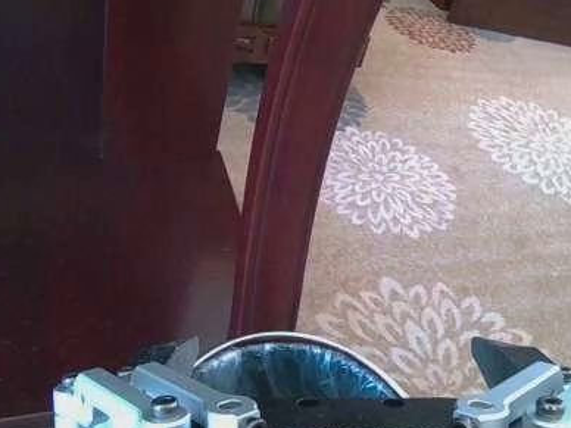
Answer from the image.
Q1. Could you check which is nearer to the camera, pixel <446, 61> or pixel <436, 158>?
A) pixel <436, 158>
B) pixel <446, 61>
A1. A)

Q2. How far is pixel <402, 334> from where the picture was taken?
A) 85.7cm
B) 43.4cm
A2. A)

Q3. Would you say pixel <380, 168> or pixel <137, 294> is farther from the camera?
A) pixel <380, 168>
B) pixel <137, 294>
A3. A)

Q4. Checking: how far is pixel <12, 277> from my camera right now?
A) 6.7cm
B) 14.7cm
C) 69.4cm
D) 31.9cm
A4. C)

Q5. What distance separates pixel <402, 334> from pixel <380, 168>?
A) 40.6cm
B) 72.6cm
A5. A)

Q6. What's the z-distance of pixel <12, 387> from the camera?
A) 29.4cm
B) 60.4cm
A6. B)

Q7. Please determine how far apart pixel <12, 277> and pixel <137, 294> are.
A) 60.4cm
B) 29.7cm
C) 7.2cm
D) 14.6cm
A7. D)

